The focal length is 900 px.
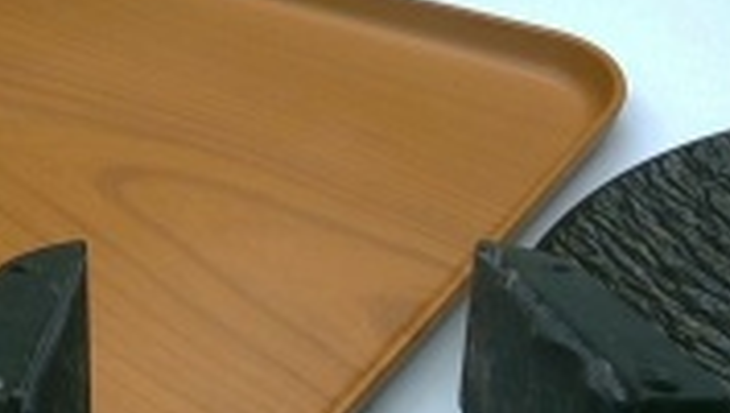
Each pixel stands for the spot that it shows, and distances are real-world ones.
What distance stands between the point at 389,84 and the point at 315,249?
0.275ft

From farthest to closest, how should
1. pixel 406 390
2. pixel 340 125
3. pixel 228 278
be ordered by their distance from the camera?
pixel 340 125 → pixel 228 278 → pixel 406 390

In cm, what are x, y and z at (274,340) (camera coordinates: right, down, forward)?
(-2.2, 3.2, 21.0)

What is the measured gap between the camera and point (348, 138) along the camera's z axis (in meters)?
0.274

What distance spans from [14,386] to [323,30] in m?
0.274

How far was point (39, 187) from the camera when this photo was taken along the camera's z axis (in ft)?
0.858

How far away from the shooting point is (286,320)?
8.49 inches

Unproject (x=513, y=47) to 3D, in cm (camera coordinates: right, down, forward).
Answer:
(4.6, -5.0, 30.4)

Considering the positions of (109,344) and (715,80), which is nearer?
(109,344)

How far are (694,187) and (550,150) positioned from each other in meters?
0.048

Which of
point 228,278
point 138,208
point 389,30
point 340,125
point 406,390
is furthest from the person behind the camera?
point 389,30

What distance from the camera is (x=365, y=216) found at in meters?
0.246

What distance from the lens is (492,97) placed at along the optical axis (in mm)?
290

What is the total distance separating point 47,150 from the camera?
0.277 m

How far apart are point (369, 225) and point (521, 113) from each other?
0.219ft

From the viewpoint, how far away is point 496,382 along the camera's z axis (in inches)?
3.79

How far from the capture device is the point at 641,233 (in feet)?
0.705

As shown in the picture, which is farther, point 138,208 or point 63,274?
point 138,208

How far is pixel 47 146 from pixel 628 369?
0.784 feet

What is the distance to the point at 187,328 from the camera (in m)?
0.214

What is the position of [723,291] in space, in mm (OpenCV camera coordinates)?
(75, 19, 207)

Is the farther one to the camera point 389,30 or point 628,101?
point 389,30
